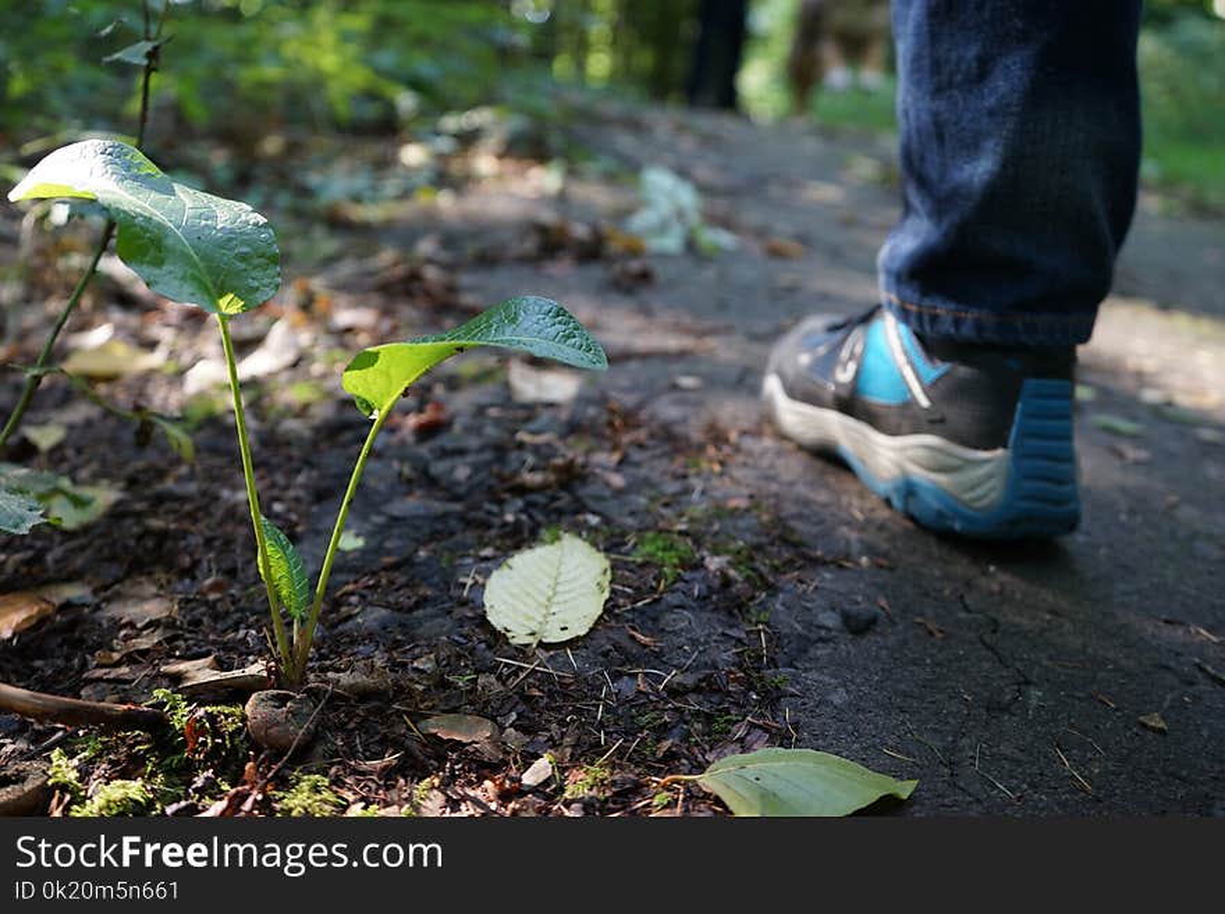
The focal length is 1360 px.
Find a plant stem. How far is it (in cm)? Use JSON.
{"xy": [254, 498], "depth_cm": 68.8}
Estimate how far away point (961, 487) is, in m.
0.886
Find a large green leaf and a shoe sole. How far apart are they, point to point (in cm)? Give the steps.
Large green leaf: pixel (167, 226), depth ≈ 63.3 cm
Shoe sole: pixel (957, 469), depth ≈ 88.7 cm
Gap in the image plane ≈ 44.6 cm
Depth gap = 88.7 − 63.3 = 25.4 cm
Total distance = √(gap in the image plane² + depth gap²) = √(44.6² + 25.4²) = 51.3 cm
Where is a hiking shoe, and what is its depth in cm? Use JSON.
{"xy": [934, 422], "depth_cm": 90.1}
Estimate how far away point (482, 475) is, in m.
0.949
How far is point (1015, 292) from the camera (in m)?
0.853
